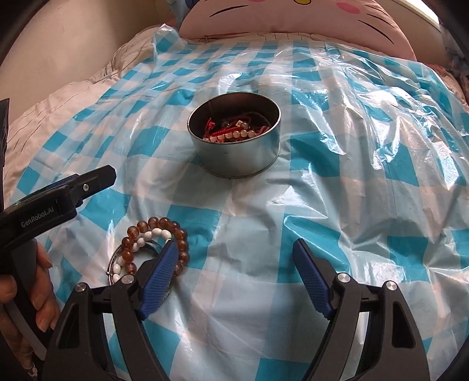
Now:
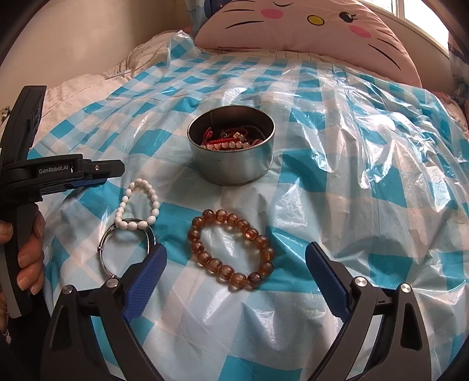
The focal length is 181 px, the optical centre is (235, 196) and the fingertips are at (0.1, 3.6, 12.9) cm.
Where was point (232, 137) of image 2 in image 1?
[235, 126]
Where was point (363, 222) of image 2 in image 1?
[380, 204]
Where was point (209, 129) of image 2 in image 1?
[210, 121]
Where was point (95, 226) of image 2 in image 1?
[103, 239]
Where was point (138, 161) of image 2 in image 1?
[138, 163]
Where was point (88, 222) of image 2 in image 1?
[95, 235]
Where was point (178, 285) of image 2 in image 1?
[197, 292]
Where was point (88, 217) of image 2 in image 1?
[94, 229]
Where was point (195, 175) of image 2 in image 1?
[201, 170]
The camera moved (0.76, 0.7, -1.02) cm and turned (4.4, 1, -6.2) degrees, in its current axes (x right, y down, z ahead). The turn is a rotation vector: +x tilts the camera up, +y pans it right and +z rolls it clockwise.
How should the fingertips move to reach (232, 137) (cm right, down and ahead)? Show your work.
In image 1: (235, 126)
Lens distortion: small
Without the rotation = (235, 126) rotated by (-4.4, -1, 6.2) degrees = (239, 142)
Disparity in x = 239 - 232 = 7 px, too small to triangulate
Depth by eye ≈ 22.2 cm
Right of the camera ≈ -0.5 cm
Down from the camera ≈ -7.6 cm
From the fingertips = (right, down, depth) - fingertips = (-0.5, -7.6, 22.2) - (0.1, 3.6, 12.9) = (-0.6, -11.2, 9.3) cm
Is that point where the fingertips would close? no
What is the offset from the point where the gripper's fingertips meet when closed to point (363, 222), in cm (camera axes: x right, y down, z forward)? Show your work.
In image 1: (380, 204)
Lens distortion: too large to triangulate
Depth by eye ≈ 13.6 cm
Right of the camera ≈ 11.9 cm
Down from the camera ≈ 2.4 cm
From the fingertips = (right, down, depth) - fingertips = (11.9, 2.4, 13.6) - (0.1, 3.6, 12.9) = (11.8, -1.2, 0.7) cm
Is that point where the fingertips would close? no
